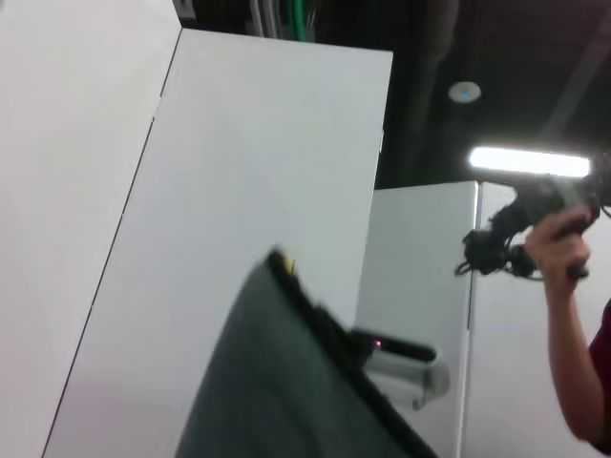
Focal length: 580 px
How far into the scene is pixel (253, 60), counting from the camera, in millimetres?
Roughly 1046 millimetres.
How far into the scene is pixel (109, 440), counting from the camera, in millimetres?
Roughly 797 millimetres.
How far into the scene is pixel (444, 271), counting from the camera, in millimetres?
Roughly 1445 millimetres.
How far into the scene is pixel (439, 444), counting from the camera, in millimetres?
Roughly 1280 millimetres.
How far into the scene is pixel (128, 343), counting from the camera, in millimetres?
Roughly 850 millimetres.
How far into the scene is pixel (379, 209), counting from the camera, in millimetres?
Roughly 1623 millimetres.
